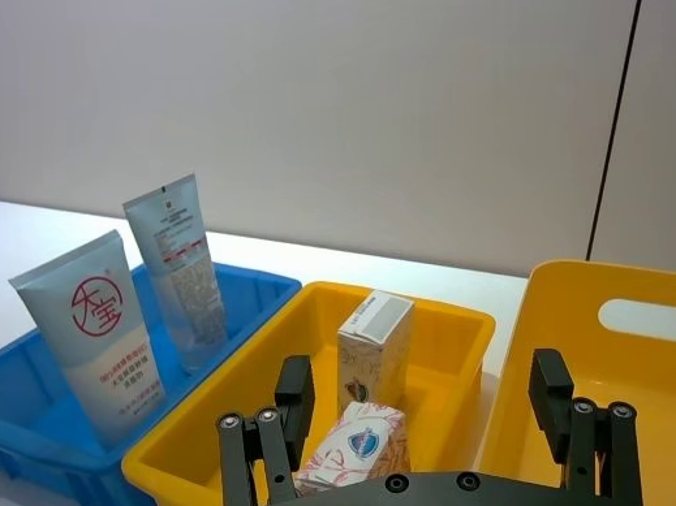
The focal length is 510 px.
<question>Set the gripper width for the red round logo: how wide is it, in mm?</question>
<answer>Roughly 30 millimeters.</answer>
<question>Please report the distance between the lens and the red round logo. (in mm)</question>
<answer>Roughly 311 millimeters.</answer>
